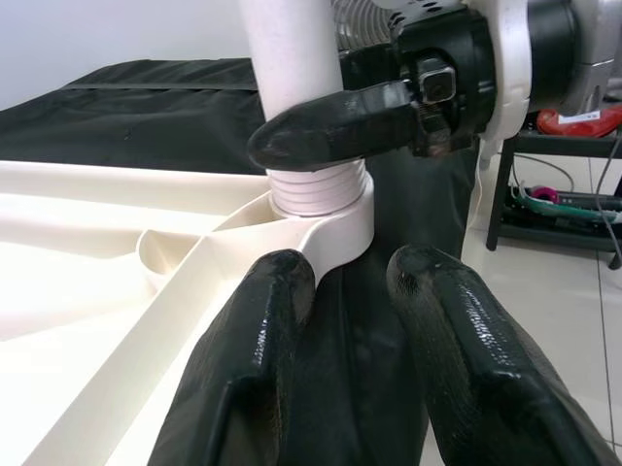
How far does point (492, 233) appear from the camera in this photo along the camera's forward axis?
1.00 m

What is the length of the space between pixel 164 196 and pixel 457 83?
15.7 cm

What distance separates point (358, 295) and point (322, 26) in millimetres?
114

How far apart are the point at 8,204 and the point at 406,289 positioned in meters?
0.27

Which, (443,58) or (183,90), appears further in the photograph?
(183,90)

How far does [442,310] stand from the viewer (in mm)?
68

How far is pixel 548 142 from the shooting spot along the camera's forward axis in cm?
81.7

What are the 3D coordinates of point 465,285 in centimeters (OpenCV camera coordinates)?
(2.7, 1.0, 7.0)

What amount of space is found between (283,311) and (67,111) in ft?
1.64

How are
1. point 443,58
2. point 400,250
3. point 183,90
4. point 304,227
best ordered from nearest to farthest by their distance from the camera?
point 400,250 < point 443,58 < point 304,227 < point 183,90

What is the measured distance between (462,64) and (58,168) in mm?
228

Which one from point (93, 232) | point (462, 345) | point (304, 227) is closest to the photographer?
point (462, 345)

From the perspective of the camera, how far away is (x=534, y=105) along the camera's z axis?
14.4 centimetres

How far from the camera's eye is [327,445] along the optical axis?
0.13m

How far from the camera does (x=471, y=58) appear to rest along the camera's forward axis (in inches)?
5.16

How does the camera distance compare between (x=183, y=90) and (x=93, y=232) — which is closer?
(x=93, y=232)

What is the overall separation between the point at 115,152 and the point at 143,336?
0.25m

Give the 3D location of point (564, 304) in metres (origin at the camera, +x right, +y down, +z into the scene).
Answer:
(0.563, 0.164, 0.884)

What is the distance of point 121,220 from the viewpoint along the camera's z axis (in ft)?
0.71

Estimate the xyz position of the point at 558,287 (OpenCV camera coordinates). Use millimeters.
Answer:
(565, 130, 910)

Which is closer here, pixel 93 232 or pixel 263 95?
pixel 263 95

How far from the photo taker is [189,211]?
0.21 meters

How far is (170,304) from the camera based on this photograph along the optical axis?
0.15 meters
